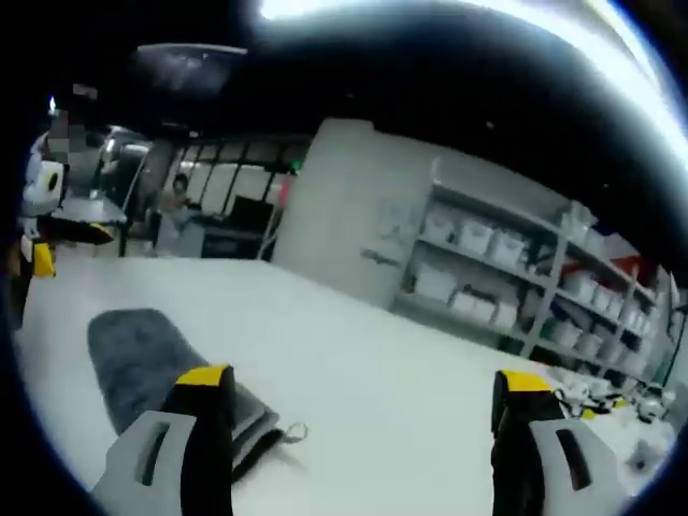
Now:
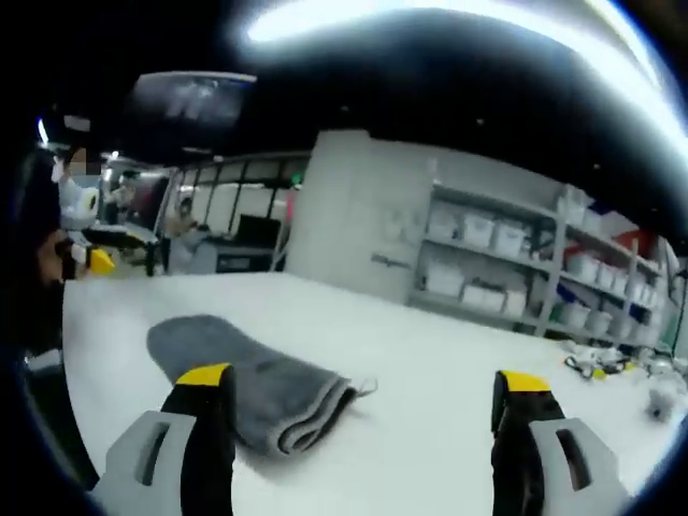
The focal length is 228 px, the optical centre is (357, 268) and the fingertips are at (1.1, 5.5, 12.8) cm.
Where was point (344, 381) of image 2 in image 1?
[271, 417]
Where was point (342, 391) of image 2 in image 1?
[263, 433]
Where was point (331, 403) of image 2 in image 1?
[248, 444]
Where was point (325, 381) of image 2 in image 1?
[250, 413]
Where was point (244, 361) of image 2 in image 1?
[175, 367]
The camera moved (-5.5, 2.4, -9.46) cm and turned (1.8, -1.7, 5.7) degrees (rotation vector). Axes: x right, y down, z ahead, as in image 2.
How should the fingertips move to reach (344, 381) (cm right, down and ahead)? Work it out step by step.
Match in image 1: (271, 417)
Lens distortion: too large to triangulate
Estimated depth ≈ 28.8 cm
Right of the camera ≈ -1.9 cm
Down from the camera ≈ 15.6 cm
From the fingertips = (right, down, depth) - fingertips = (-1.9, 15.6, 28.8) - (1.1, 5.5, 12.8) = (-3.0, 10.1, 16.0) cm
If I closed now, would that point be between the fingertips? no
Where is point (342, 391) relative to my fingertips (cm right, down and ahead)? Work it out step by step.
Match in image 1: (263, 433)
Lens distortion: too large to triangulate
Estimated depth ≈ 26.6 cm
Right of the camera ≈ -2.0 cm
Down from the camera ≈ 16.1 cm
From the fingertips = (right, down, depth) - fingertips = (-2.0, 16.1, 26.6) - (1.1, 5.5, 12.8) = (-3.1, 10.6, 13.8) cm
If I closed now, would that point be between the fingertips? no
